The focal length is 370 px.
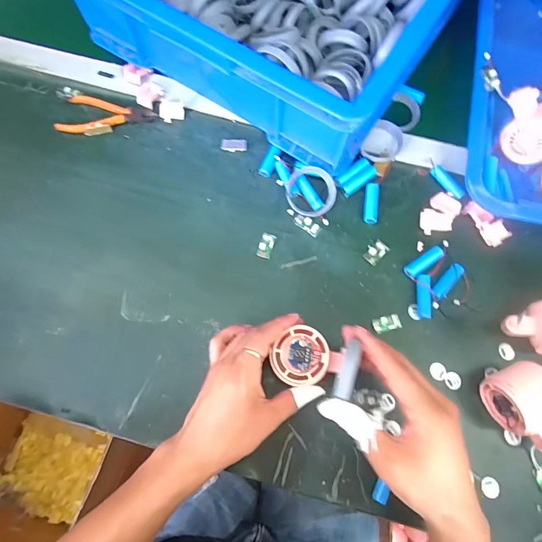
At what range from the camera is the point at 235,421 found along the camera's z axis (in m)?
0.315

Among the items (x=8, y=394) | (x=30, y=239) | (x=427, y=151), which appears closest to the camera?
(x=8, y=394)

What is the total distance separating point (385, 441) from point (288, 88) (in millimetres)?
332

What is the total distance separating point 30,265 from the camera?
41.8 centimetres

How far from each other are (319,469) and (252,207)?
297mm

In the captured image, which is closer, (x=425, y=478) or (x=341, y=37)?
(x=425, y=478)

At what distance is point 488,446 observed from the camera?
1.245 ft

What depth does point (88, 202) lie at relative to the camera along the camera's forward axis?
433 millimetres

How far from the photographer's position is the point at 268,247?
43.3 centimetres

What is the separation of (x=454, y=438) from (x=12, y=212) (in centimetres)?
50.1

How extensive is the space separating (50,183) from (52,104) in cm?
11.6

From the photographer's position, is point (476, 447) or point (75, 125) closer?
point (476, 447)

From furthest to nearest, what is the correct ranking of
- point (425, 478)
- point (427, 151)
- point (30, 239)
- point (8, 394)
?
point (427, 151) → point (30, 239) → point (8, 394) → point (425, 478)

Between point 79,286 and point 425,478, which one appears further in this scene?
point 79,286

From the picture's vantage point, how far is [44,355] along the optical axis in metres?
0.392

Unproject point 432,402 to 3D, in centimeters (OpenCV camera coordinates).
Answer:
(12.5, 10.1, 28.3)

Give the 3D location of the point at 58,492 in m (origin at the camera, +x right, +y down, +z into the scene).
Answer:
(-0.465, 0.485, 0.802)

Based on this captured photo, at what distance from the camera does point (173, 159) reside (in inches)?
18.05

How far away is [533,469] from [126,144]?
58.1 cm

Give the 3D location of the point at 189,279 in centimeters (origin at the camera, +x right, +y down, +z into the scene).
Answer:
(-9.3, 1.0, 41.8)

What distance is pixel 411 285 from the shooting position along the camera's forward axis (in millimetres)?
422

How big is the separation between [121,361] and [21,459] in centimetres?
72.6

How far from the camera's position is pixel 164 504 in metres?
0.305
